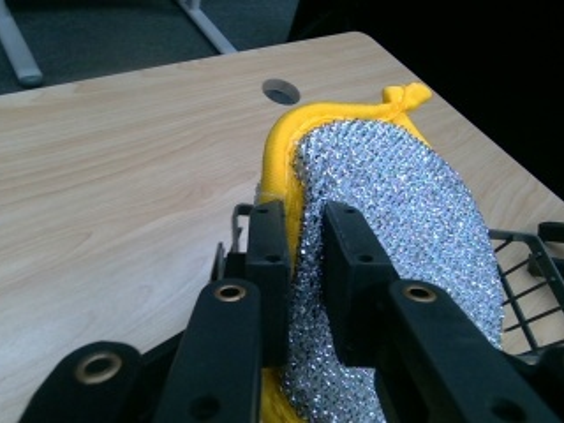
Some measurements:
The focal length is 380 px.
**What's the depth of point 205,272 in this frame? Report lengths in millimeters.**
307 mm.

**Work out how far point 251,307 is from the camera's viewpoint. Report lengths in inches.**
2.6 in.

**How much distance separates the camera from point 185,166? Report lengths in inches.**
14.3 in.

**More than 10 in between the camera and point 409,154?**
No.

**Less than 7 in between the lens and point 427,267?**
Yes.

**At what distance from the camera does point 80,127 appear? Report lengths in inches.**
13.8 in.

